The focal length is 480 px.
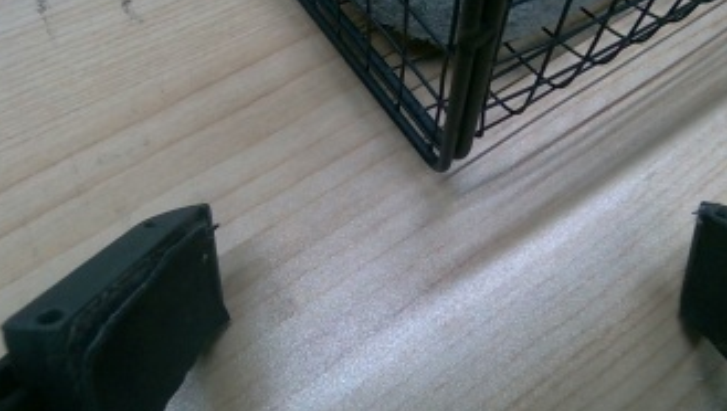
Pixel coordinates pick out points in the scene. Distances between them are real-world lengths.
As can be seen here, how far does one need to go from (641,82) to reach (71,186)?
0.142 metres

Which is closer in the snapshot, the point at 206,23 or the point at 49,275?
the point at 49,275

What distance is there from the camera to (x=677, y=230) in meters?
0.100

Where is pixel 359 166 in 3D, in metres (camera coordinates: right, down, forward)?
(-0.001, -0.009, 0.113)

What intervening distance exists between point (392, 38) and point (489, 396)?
8.7 centimetres

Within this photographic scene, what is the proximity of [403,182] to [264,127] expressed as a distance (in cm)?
3.7

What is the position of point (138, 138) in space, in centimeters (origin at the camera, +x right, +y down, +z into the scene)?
(-5.5, -1.7, 12.1)

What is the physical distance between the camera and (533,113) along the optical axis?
11.6 cm

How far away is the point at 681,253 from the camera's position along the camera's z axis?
9.8 centimetres

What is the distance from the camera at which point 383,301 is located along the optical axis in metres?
0.099

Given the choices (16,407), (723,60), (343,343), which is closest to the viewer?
(16,407)

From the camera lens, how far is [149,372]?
0.225ft

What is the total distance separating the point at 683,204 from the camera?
10.2 centimetres

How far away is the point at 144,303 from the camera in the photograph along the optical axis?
67 mm

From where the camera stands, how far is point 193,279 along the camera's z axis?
0.078 m

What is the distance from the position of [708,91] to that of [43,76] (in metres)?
0.173

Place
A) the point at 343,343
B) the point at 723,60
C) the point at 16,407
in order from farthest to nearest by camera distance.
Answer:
the point at 723,60
the point at 343,343
the point at 16,407

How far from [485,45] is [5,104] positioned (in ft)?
0.407

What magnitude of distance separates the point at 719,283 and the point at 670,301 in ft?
0.068

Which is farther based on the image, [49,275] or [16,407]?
[49,275]

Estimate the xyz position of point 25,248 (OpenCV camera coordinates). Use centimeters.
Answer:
(-7.3, 0.9, 11.0)

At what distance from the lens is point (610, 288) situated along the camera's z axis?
0.096 m

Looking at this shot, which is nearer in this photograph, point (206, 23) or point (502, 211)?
point (502, 211)
